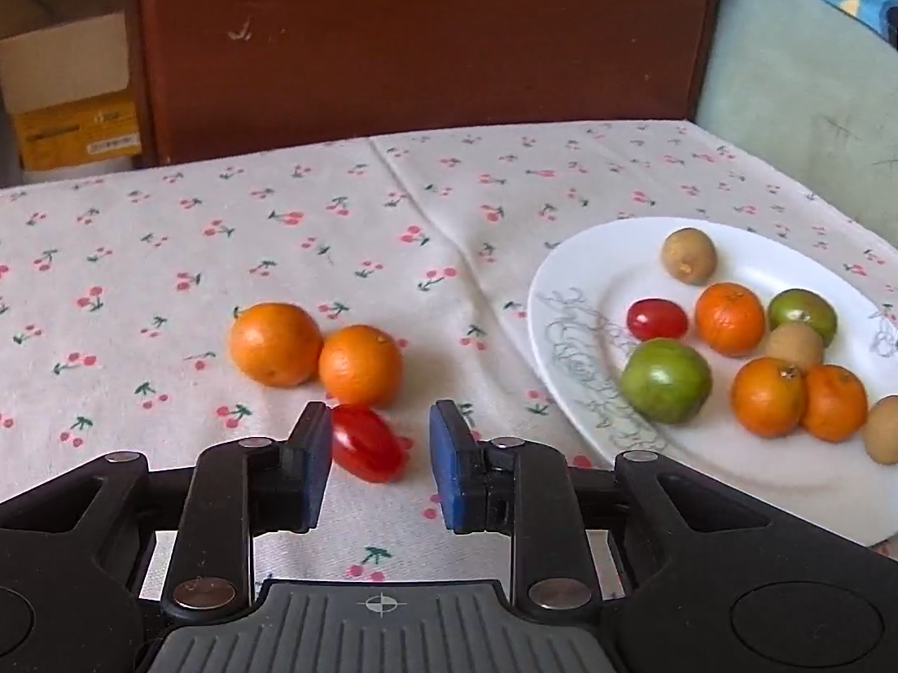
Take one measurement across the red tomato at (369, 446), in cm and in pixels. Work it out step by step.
True size ≈ 2.3 cm
Opposite edges: (368, 408), (370, 481)
Apparent size = sqrt((370 - 368)^2 + (481 - 408)^2) = 73 px
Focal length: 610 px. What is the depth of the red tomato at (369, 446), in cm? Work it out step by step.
Depth = focal length * true size / apparent size = 610 * 2.3 / 73 = 19.2 cm
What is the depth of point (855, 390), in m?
0.18
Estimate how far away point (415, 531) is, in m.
0.17
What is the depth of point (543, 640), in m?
0.05
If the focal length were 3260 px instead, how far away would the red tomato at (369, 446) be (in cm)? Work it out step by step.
Depth = focal length * true size / apparent size = 3260 * 2.3 / 73 = 102.7 cm
